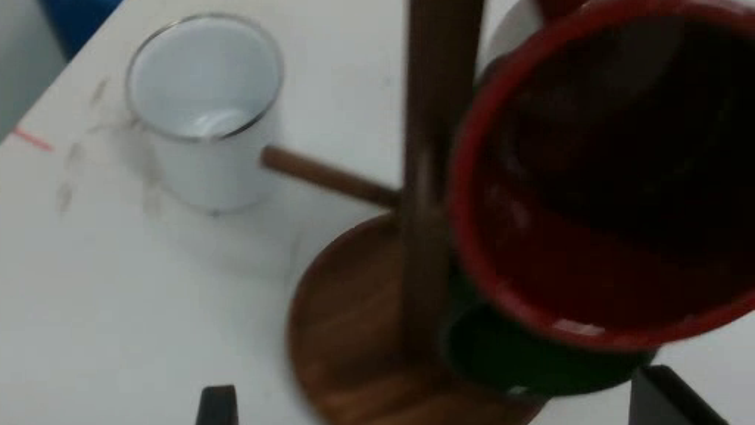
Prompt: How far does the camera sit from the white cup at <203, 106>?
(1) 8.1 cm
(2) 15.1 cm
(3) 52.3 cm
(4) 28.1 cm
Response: (3) 52.3 cm

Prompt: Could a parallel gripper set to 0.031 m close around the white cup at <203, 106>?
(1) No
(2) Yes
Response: (1) No

